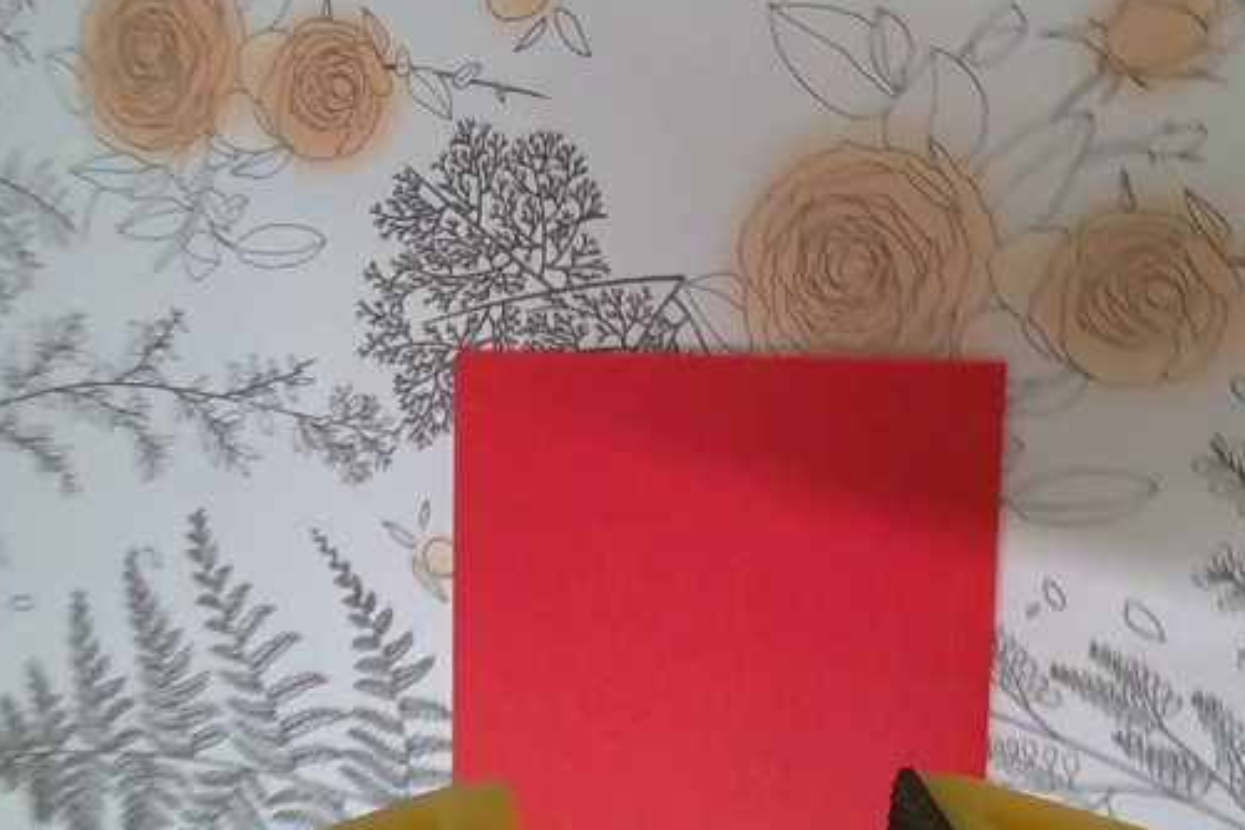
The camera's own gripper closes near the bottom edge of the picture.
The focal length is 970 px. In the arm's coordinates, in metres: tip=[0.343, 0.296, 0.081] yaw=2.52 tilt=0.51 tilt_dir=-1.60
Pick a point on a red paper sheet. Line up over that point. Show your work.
Red paper sheet: pixel (726, 587)
Spot straight below the gripper: (830, 660)
Offset right in the picture ≈ -0.017 m
Offset up in the picture ≈ 0.011 m
Picture right, in the arm's axes = (cos(yaw), sin(yaw)) = (cos(2.52), sin(2.52)) = (-0.813, 0.582)
Picture up, in the arm's axes = (-sin(yaw), cos(yaw)) = (-0.582, -0.813)
Move = offset right × picture right + offset up × picture up = -0.017 × (-0.813, 0.582) + 0.011 × (-0.582, -0.813) = (0.007, -0.019) m
Goal = tip + move = (0.343, 0.296) + (0.007, -0.019) = (0.350, 0.277) m
Distance to move = √(0.007² + (-0.019)²) = 0.02025 m
Lined up before moving (within 0.02 m)? 0.02025 ≥ 0.02, so no
